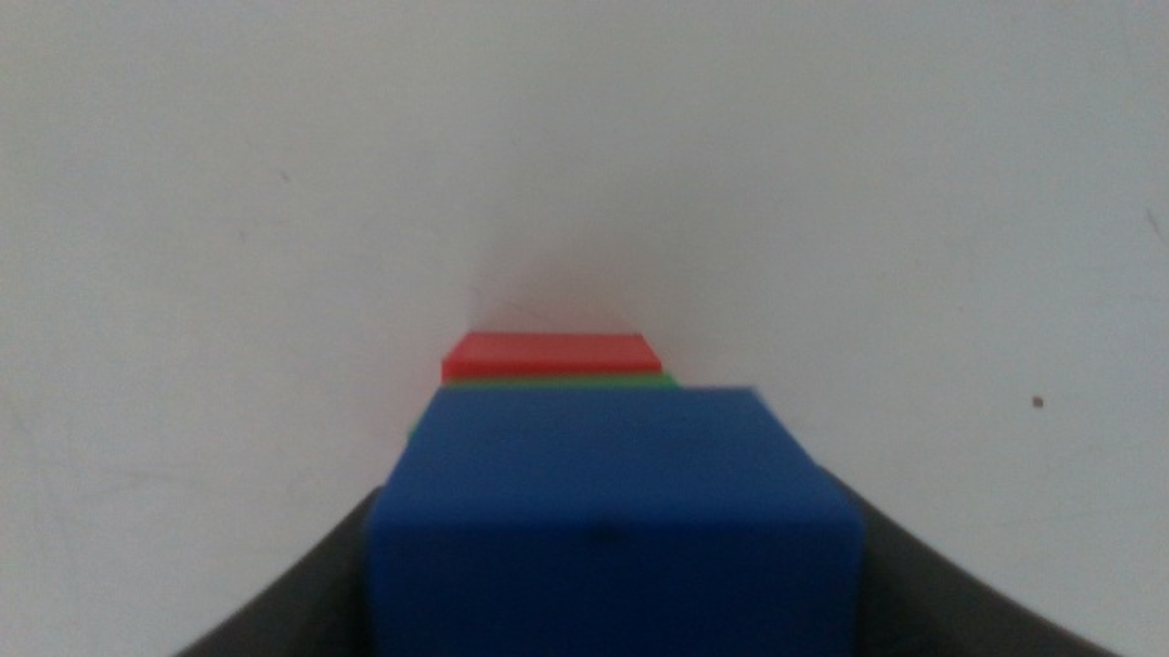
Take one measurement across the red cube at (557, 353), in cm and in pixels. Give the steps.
Actual size ≈ 5.5 cm
Opposite edges: (445, 358), (651, 349)
Size in pixels = √((651 − 445)² + (358 − 349)²) = 206 px
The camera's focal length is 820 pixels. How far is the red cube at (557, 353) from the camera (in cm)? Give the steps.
Distance from the camera = focal length × actual size / size in pixels = 820 × 5.5 / 206 = 21.9 cm
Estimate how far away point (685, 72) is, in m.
0.224
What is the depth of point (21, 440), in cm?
22.8
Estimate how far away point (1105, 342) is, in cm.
23.4
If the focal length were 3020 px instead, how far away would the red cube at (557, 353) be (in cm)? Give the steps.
Distance from the camera = focal length × actual size / size in pixels = 3020 × 5.5 / 206 = 80.6 cm
